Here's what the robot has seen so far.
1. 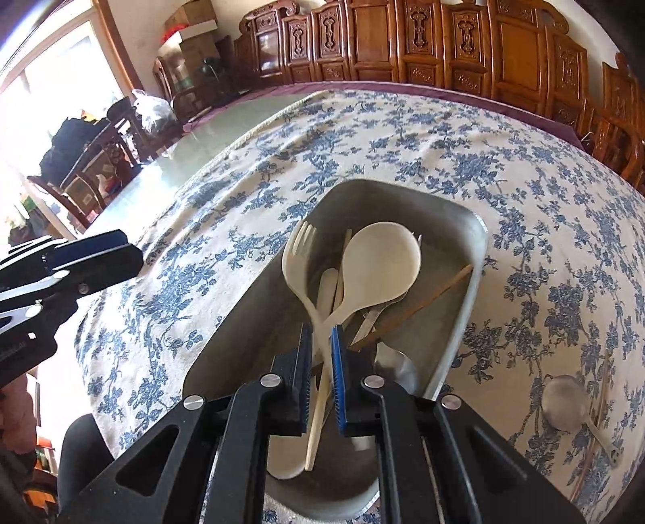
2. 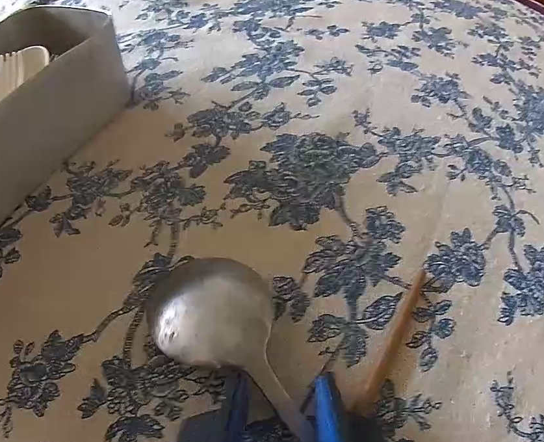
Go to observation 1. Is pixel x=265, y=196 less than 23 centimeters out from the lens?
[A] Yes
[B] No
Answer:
[B]
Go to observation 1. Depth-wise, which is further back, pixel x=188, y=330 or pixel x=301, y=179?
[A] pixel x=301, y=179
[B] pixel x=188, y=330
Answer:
[A]
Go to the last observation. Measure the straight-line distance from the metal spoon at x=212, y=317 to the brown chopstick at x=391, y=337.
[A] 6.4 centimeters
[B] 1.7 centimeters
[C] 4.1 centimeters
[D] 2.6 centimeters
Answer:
[A]
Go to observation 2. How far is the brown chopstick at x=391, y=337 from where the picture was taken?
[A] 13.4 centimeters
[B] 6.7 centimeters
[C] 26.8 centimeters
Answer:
[A]
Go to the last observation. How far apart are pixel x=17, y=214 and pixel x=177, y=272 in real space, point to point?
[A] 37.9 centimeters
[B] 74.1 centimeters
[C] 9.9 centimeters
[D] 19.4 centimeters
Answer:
[C]
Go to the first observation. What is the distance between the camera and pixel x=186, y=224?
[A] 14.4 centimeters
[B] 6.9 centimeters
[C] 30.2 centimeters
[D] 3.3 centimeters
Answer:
[C]
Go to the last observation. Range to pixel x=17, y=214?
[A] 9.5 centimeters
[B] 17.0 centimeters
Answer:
[B]
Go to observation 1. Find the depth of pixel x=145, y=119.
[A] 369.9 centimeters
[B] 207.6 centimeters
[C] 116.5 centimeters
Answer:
[C]
